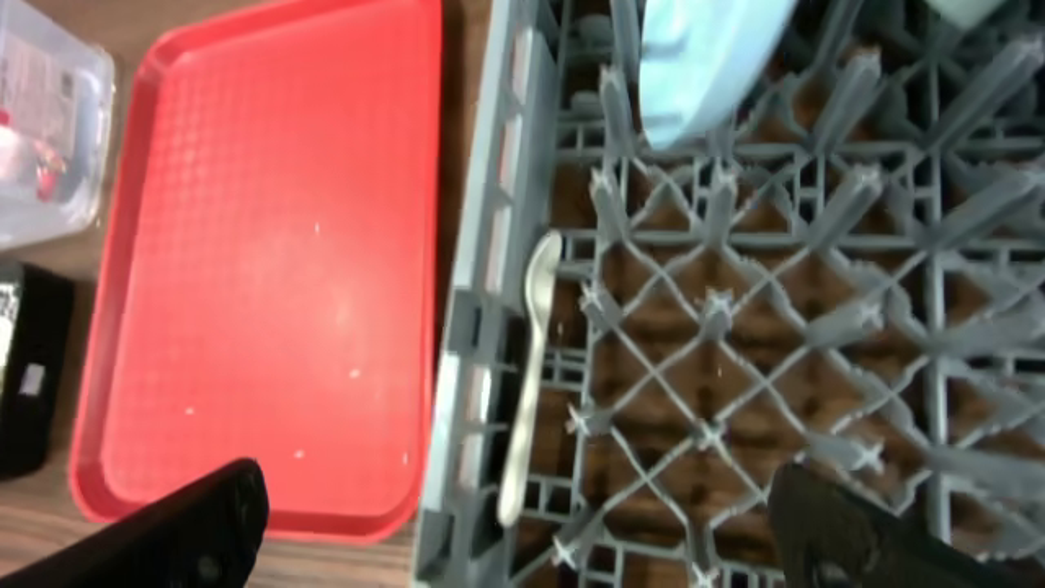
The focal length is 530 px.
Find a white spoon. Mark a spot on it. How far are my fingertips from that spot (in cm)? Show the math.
Where the fingertips would meet: pixel (516, 487), depth ≈ 9.5 cm
White spoon: pixel (539, 288), depth ≈ 29.6 cm
Forward = object depth − fingertip depth = 29.6 − 9.5 = 20.1 cm
Right of the fingertips ≈ 1.3 cm
Down from the fingertips ≈ -3.8 cm
Total distance = √(forward² + right² + down²) = √(20.1² + 1.3² + (-3.8)²) = 20.5 cm
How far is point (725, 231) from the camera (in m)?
0.27
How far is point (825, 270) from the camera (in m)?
0.28
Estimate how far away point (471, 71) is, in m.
0.38
